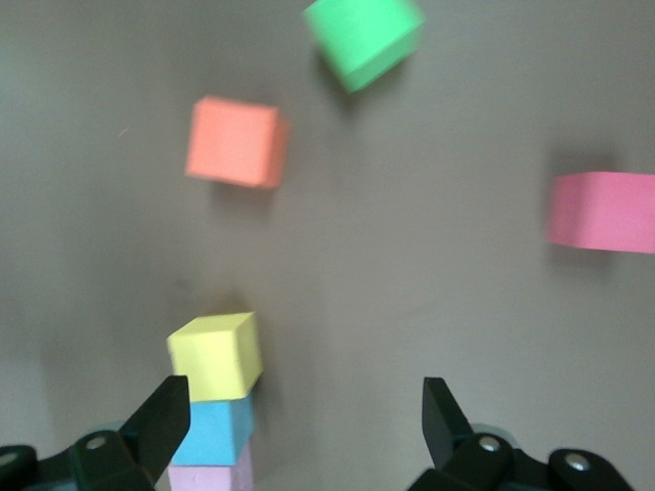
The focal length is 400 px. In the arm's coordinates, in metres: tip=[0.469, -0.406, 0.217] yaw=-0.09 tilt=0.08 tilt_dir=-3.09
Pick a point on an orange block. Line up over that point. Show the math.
Orange block: at (237, 142)
Going straight down, the gripper lands at: (338, 290)
Offset right in the picture ≈ -0.075 m
Offset up in the picture ≈ 0.135 m
Picture right, in the arm's axes = (cos(yaw), sin(yaw)) = (cos(-0.09), sin(-0.09)) = (0.996, -0.090)
Picture up, in the arm's axes = (-sin(yaw), cos(yaw)) = (0.090, 0.996)
Move = offset right * picture right + offset up * picture up = -0.075 * (0.996, -0.090) + 0.135 * (0.090, 0.996) = (-0.063, 0.141) m
Goal = tip + move = (0.469, -0.406) + (-0.063, 0.141) = (0.406, -0.265) m
Distance to move = sqrt((-0.063)^2 + 0.141^2) = 0.154 m
Lined up to begin with (within 0.02 m)? 0.154 >= 0.02, so no
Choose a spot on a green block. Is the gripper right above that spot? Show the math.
Green block: at (364, 36)
Going straight down, the gripper lands at: (338, 290)
Offset right in the picture ≈ 0.027 m
Offset up in the picture ≈ 0.210 m
Picture right, in the arm's axes = (cos(yaw), sin(yaw)) = (cos(-0.09), sin(-0.09)) = (0.996, -0.090)
Picture up, in the arm's axes = (-sin(yaw), cos(yaw)) = (0.090, 0.996)
Move = offset right * picture right + offset up * picture up = 0.027 * (0.996, -0.090) + 0.210 * (0.090, 0.996) = (0.046, 0.207) m
Goal = tip + move = (0.469, -0.406) + (0.046, 0.207) = (0.515, -0.199) m
Distance to move = sqrt(0.046^2 + 0.207^2) = 0.212 m
Lined up (within 0.02 m)? 0.212 >= 0.02, so no
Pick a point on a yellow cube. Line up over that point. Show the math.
Yellow cube: at (215, 350)
Going straight down, the gripper lands at: (338, 290)
Offset right in the picture ≈ -0.105 m
Offset up in the picture ≈ -0.040 m
Picture right, in the arm's axes = (cos(yaw), sin(yaw)) = (cos(-0.09), sin(-0.09)) = (0.996, -0.090)
Picture up, in the arm's axes = (-sin(yaw), cos(yaw)) = (0.090, 0.996)
Move = offset right * picture right + offset up * picture up = -0.105 * (0.996, -0.090) + (-0.040) * (0.090, 0.996) = (-0.108, -0.030) m
Goal = tip + move = (0.469, -0.406) + (-0.108, -0.030) = (0.361, -0.436) m
Distance to move = sqrt((-0.108)^2 + (-0.030)^2) = 0.112 m
Lined up to begin with (within 0.02 m)? 0.112 >= 0.02, so no
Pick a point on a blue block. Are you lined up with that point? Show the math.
Blue block: at (221, 429)
Going straight down, the gripper lands at: (338, 290)
Offset right in the picture ≈ -0.103 m
Offset up in the picture ≈ -0.113 m
Picture right, in the arm's axes = (cos(yaw), sin(yaw)) = (cos(-0.09), sin(-0.09)) = (0.996, -0.090)
Picture up, in the arm's axes = (-sin(yaw), cos(yaw)) = (0.090, 0.996)
Move = offset right * picture right + offset up * picture up = -0.103 * (0.996, -0.090) + (-0.113) * (0.090, 0.996) = (-0.113, -0.103) m
Goal = tip + move = (0.469, -0.406) + (-0.113, -0.103) = (0.356, -0.509) m
Distance to move = sqrt((-0.113)^2 + (-0.103)^2) = 0.153 m
Lined up (within 0.02 m)? 0.153 >= 0.02, so no
